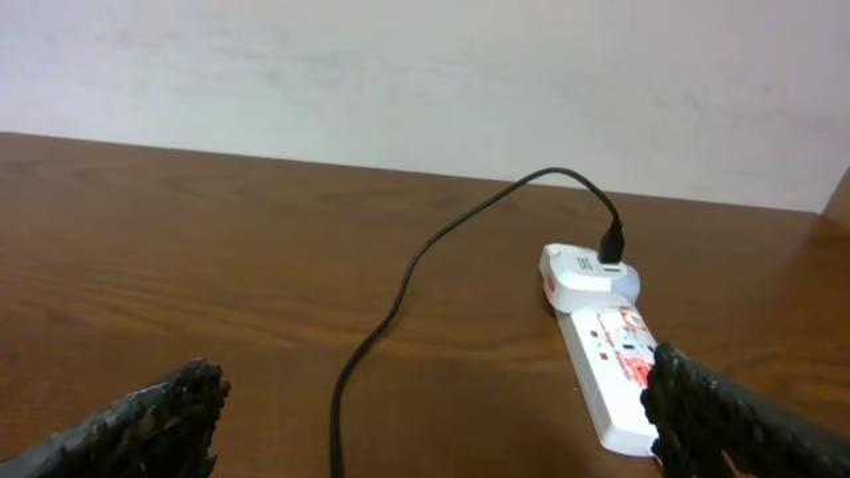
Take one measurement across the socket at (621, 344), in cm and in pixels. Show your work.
Actual size ≈ 6.4 cm
Endpoints: (571, 359), (652, 336)
Size in pixels = sqrt((652 - 571)^2 + (359 - 336)^2) = 84 px
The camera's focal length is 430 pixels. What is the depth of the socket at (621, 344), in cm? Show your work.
Distance = focal length * actual size / size in pixels = 430 * 6.4 / 84 = 32.8 cm
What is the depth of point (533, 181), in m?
0.615
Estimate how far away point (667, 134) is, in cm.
57.9
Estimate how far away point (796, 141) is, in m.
0.573
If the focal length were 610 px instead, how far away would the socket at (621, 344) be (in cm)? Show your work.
Distance = focal length * actual size / size in pixels = 610 * 6.4 / 84 = 46.5 cm
